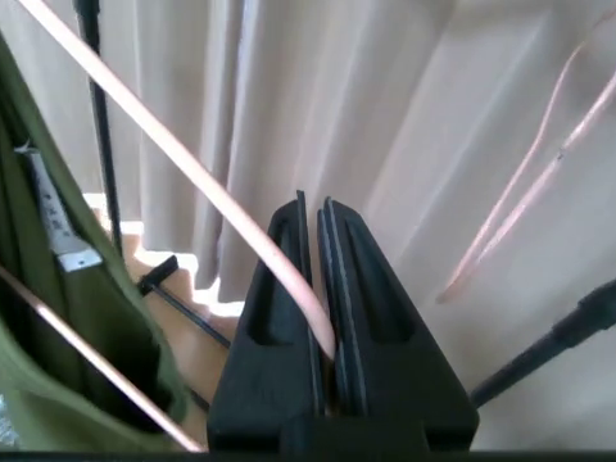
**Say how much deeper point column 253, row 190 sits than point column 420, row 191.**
15.5 cm

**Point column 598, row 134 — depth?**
47.9 cm

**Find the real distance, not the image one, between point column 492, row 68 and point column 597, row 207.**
21.9 cm

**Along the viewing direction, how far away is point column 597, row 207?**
53.3 cm

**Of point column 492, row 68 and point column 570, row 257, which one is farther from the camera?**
Point column 570, row 257

